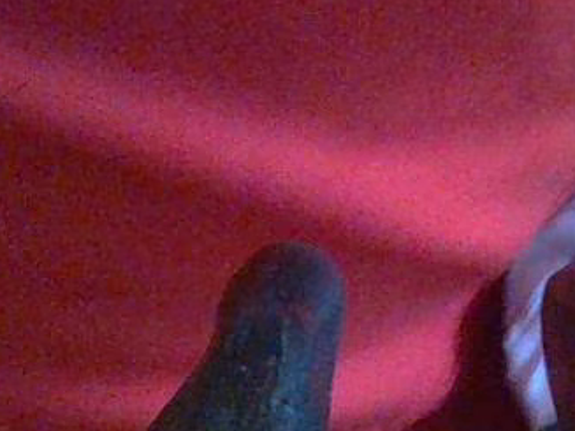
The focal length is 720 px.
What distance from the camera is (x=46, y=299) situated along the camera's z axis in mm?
143

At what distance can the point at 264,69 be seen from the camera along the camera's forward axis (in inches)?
4.61

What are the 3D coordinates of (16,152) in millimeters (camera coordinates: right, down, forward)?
(-39, -9, 113)

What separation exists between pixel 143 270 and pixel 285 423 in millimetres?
85

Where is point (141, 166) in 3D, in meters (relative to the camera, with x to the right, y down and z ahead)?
(-0.023, -0.008, 0.122)

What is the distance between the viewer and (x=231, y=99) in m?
0.119

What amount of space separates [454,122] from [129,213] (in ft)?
0.228

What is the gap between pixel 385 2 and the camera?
0.376 feet

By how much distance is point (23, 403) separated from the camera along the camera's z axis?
174 millimetres

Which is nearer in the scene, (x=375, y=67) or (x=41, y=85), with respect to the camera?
(x=41, y=85)

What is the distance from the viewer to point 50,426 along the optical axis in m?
0.186

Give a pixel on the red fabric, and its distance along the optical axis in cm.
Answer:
(266,55), 11.5 cm

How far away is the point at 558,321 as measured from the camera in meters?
0.094

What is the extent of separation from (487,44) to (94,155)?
0.242 feet

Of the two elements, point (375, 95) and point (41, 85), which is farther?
point (375, 95)

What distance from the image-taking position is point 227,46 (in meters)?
0.111

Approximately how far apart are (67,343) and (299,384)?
3.93 inches
